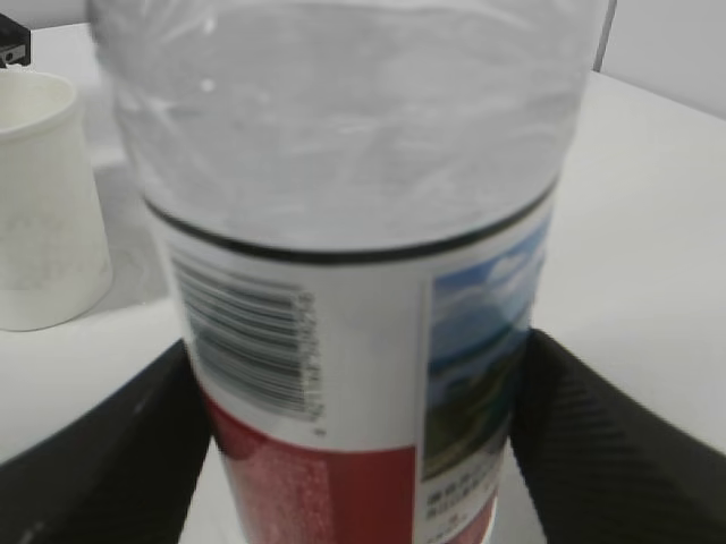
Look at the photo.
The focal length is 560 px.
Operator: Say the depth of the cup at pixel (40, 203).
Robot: Its depth is about 8.3 inches.
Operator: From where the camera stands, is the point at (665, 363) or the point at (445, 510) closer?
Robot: The point at (445, 510), by the look of it.
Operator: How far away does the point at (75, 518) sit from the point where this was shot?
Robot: Roughly 2.5 inches from the viewpoint.
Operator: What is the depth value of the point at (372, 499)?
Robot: The camera is 3.6 inches from the point at (372, 499).
